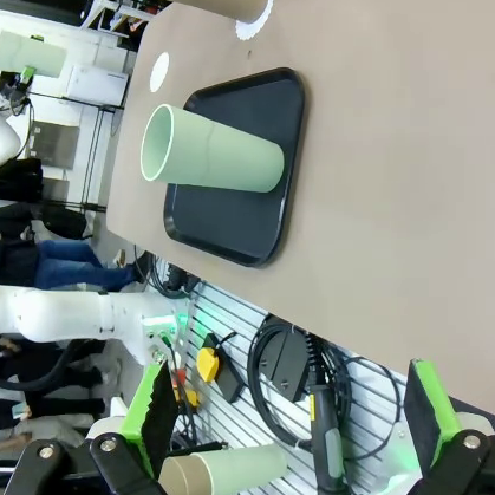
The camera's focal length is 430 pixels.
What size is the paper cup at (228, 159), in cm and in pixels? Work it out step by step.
Physical span ≈ 17.5 cm
Opposite edges: (143, 138), (282, 173)
Apparent span = √((282 − 143)² + (173 − 138)²) = 143 px
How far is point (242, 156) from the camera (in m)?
0.484
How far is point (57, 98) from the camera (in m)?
3.638
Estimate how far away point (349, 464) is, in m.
0.589
